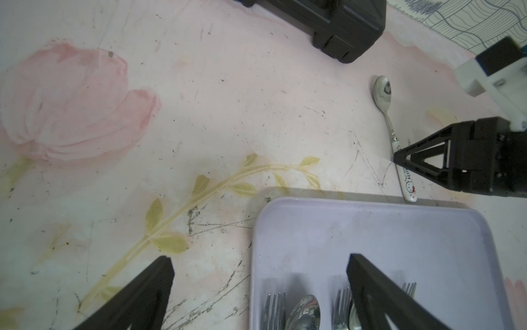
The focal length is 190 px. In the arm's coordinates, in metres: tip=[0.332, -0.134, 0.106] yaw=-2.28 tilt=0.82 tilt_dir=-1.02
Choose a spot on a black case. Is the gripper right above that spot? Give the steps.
Black case: pixel (348, 23)
Where the gripper would land: (231, 246)
Error right in the image ≈ 0.122 m
Error up in the image ≈ 0.236 m
Image right, in the arm's axes = (cos(yaw), sin(yaw)) = (cos(-2.28), sin(-2.28)) = (-0.651, -0.759)
Image up, in the arm's axes = (-sin(yaw), cos(yaw)) = (0.759, -0.651)
Move = error right × image right + error up × image up = 0.122 × (-0.651, -0.759) + 0.236 × (0.759, -0.651) = (0.100, -0.246) m
Target = tip + move = (0.332, -0.134) + (0.100, -0.246) = (0.432, -0.380) m
Length of the move = √(0.100² + (-0.246)²) = 0.266 m
Lined up (within 0.02 m)? 0.266 ≥ 0.02, so no
